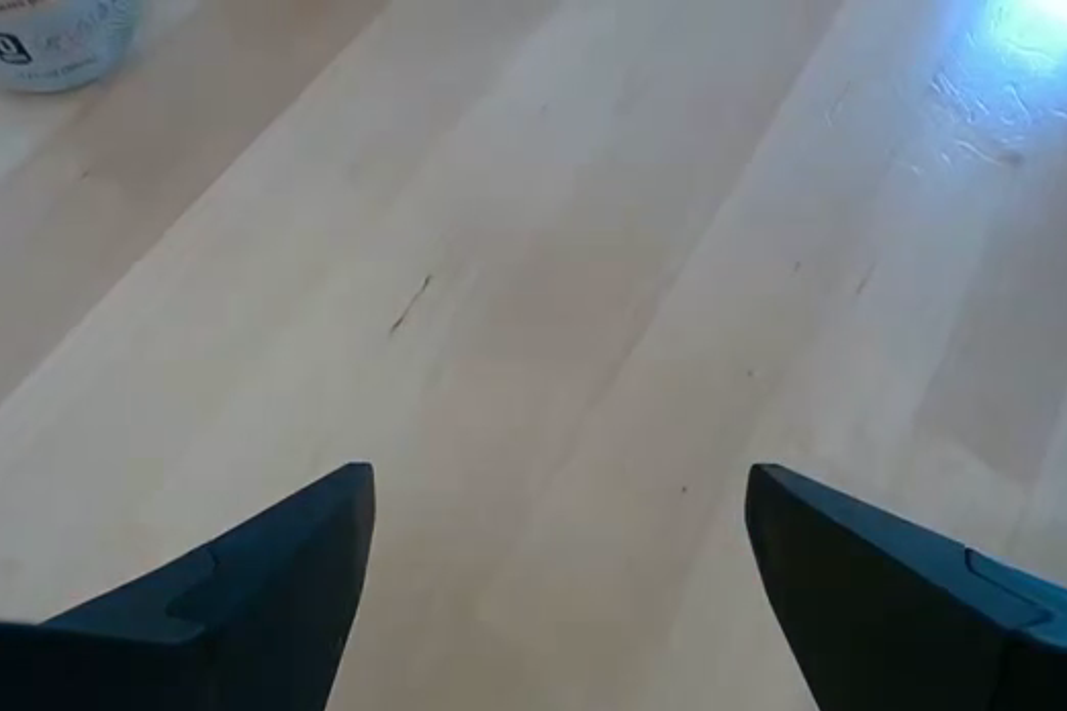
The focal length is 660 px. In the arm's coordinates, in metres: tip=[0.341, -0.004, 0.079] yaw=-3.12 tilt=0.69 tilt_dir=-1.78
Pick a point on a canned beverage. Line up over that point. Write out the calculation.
Canned beverage: at (29, 43)
Where the gripper would land: (477, 535)
Gap right in the picture ≈ -0.134 m
Gap up in the picture ≈ 0.132 m
Picture right, in the arm's axes = (cos(yaw), sin(yaw)) = (cos(-3.12), sin(-3.12)) = (-1.000, -0.022)
Picture up, in the arm's axes = (-sin(yaw), cos(yaw)) = (0.022, -1.000)
Move = gap right * picture right + gap up * picture up = -0.134 * (-1.000, -0.022) + 0.132 * (0.022, -1.000) = (0.137, -0.129) m
Goal = tip + move = (0.341, -0.004) + (0.137, -0.129) = (0.478, -0.133) m
Length of the move = sqrt(0.137^2 + (-0.129)^2) = 0.188 m
Lined up already (within 0.02 m)? 0.188 >= 0.02, so no
